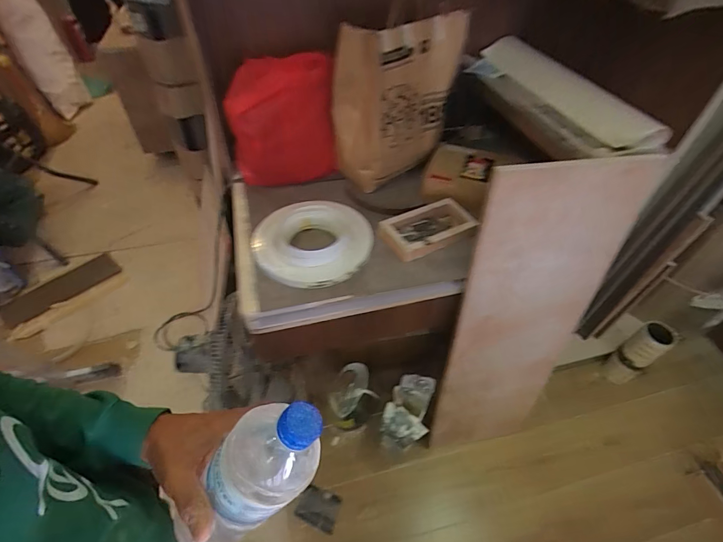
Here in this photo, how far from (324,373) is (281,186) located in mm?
753

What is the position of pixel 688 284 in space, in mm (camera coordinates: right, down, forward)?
(1344, 57, 1501)

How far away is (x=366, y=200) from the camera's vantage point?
41.85 inches

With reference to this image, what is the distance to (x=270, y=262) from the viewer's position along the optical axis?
32.19 inches

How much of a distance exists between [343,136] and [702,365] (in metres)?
1.96

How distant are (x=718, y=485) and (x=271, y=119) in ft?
6.11

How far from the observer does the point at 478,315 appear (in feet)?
2.98

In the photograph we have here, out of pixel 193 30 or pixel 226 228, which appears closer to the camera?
pixel 193 30

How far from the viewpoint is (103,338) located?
163.6cm

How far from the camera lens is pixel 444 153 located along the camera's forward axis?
109.9 centimetres

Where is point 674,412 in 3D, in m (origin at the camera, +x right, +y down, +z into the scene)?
(1.284, 0.580, 1.499)

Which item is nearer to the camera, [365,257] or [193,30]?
[365,257]

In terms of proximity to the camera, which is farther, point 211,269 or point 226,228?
point 211,269

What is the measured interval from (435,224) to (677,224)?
872 millimetres

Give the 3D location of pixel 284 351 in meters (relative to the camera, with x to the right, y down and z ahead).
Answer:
(-0.237, 0.246, 1.125)

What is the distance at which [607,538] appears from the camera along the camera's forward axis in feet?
3.93

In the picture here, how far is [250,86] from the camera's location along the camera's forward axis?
840 mm

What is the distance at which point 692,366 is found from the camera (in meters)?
1.69

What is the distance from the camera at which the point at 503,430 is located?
4.526ft

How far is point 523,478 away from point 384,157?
121.6 cm

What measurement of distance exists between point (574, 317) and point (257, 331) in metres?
0.84

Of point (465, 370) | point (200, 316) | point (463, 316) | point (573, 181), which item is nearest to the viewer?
point (573, 181)

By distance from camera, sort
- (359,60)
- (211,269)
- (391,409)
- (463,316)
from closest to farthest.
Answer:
(359,60)
(463,316)
(391,409)
(211,269)
